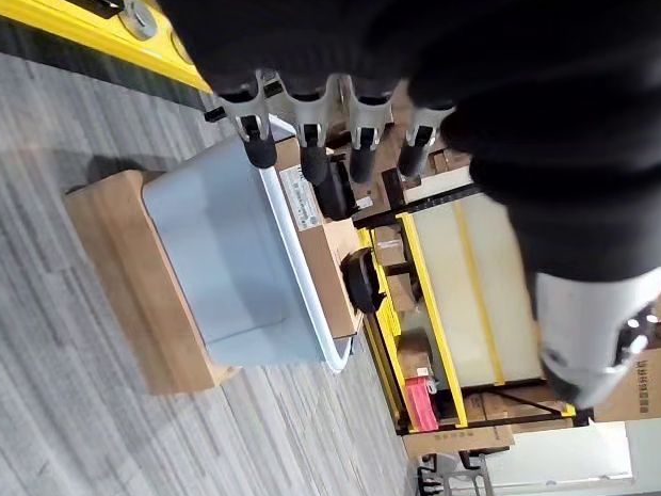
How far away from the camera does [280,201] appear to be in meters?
0.585

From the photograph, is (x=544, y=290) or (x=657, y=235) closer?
(x=657, y=235)

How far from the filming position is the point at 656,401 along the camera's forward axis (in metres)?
1.952

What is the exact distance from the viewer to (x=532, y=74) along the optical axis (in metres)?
0.086

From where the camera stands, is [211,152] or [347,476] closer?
[211,152]

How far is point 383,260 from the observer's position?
2.137 meters

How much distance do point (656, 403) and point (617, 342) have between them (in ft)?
9.181

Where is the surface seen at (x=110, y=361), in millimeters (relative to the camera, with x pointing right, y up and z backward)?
(-456, -236, -690)

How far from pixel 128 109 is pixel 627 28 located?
1.087m

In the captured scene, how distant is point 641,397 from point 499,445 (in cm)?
96.1

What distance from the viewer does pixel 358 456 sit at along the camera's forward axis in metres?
1.690

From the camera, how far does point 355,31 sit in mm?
74

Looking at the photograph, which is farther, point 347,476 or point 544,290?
point 347,476

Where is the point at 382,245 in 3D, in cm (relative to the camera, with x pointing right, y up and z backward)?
(33.1, 1.0, -210.7)

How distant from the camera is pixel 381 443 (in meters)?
2.062

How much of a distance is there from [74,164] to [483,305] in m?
2.474

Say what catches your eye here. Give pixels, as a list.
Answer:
- plastic box (221, 255)

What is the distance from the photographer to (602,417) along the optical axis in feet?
6.804
